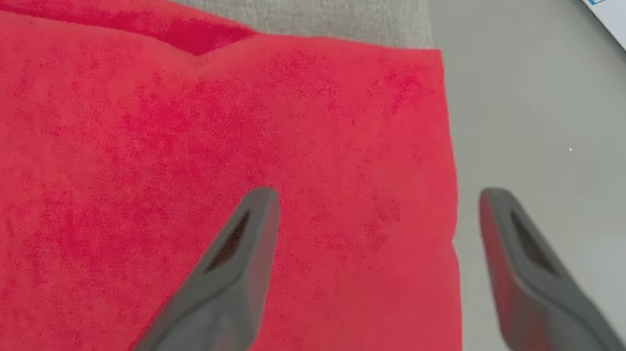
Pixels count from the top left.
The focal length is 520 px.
> What's the extra depth of the spot at pixel (387,245) beyond the spot at pixel (5,232), in metres?
Approx. 0.033 metres
> Quick one: the spot at pixel (359,301) or the spot at pixel (508,76), which is farther out from the camera?
The spot at pixel (508,76)
> Work out which of the spot at pixel (120,8) and the spot at pixel (598,202) is closer to the camera.
The spot at pixel (120,8)
> does the camera sit more than 0.3 metres from the spot at pixel (328,191)
No
